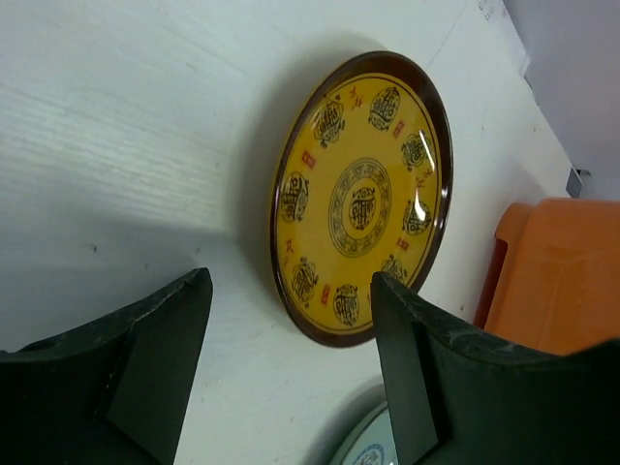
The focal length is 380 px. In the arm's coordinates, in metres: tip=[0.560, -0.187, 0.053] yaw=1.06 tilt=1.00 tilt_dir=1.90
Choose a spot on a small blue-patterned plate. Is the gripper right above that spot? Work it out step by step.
Small blue-patterned plate: at (369, 445)
Going straight down, the gripper lands at: (248, 265)
Error right in the picture ≈ 0.103 m
Error up in the picture ≈ -0.155 m
Picture right, in the arm's axes = (cos(yaw), sin(yaw)) = (cos(1.06), sin(1.06)) = (0.489, 0.872)
Picture up, in the arm's axes = (-sin(yaw), cos(yaw)) = (-0.872, 0.489)
Move = error right × picture right + error up × picture up = 0.103 × (0.489, 0.872) + (-0.155) × (-0.872, 0.489) = (0.186, 0.014) m
Goal = tip + move = (0.560, -0.187) + (0.186, 0.014) = (0.746, -0.173) m
Distance to move = √(0.186² + 0.014²) = 0.187 m
Lined up (within 0.02 m)? 0.187 ≥ 0.02, so no
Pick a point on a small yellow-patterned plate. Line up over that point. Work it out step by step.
Small yellow-patterned plate: at (362, 193)
Going straight down, the gripper lands at: (248, 265)
Error right in the picture ≈ 0.072 m
Error up in the picture ≈ 0.028 m
Picture right, in the arm's axes = (cos(yaw), sin(yaw)) = (cos(1.06), sin(1.06)) = (0.489, 0.872)
Picture up, in the arm's axes = (-sin(yaw), cos(yaw)) = (-0.872, 0.489)
Move = error right × picture right + error up × picture up = 0.072 × (0.489, 0.872) + 0.028 × (-0.872, 0.489) = (0.011, 0.076) m
Goal = tip + move = (0.560, -0.187) + (0.011, 0.076) = (0.571, -0.111) m
Distance to move = √(0.011² + 0.076²) = 0.077 m
Lined up to begin with (within 0.02 m)? 0.077 ≥ 0.02, so no
